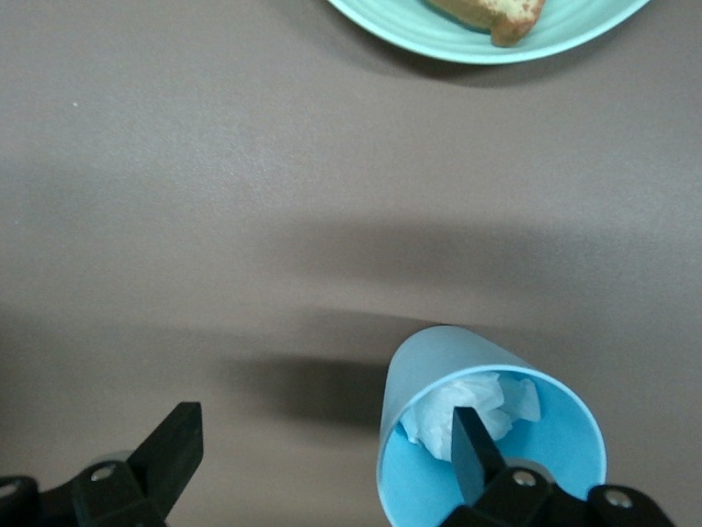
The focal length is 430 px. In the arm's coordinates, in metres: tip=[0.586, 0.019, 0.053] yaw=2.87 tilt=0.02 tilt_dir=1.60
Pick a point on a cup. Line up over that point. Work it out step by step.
Cup: at (418, 488)
Where the gripper would land: (334, 374)
Error right in the image ≈ 0.036 m
Error up in the image ≈ -0.028 m
Image right, in the arm's axes = (cos(yaw), sin(yaw)) = (cos(2.87), sin(2.87)) = (-0.963, 0.268)
Image up, in the arm's axes = (-sin(yaw), cos(yaw)) = (-0.268, -0.963)
Move = error right · image right + error up · image up = 0.036 · (-0.963, 0.268) + (-0.028) · (-0.268, -0.963) = (-0.027, 0.037) m
New position = tip + move = (0.586, 0.019) + (-0.027, 0.037) = (0.559, 0.056) m
Distance to move = √((-0.027)² + 0.037²) = 0.046 m
Lined up to begin with (within 0.02 m)? 0.046 ≥ 0.02, so no
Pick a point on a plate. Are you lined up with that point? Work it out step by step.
Plate: at (406, 22)
Where the gripper would land: (334, 374)
Error right in the image ≈ 0.037 m
Error up in the image ≈ 0.166 m
Image right, in the arm's axes = (cos(yaw), sin(yaw)) = (cos(2.87), sin(2.87)) = (-0.963, 0.268)
Image up, in the arm's axes = (-sin(yaw), cos(yaw)) = (-0.268, -0.963)
Move = error right · image right + error up · image up = 0.037 · (-0.963, 0.268) + 0.166 · (-0.268, -0.963) = (-0.080, -0.150) m
New position = tip + move = (0.586, 0.019) + (-0.080, -0.150) = (0.506, -0.131) m
Distance to move = √((-0.080)² + (-0.150)²) = 0.170 m
Lined up (within 0.02 m)? 0.170 ≥ 0.02, so no
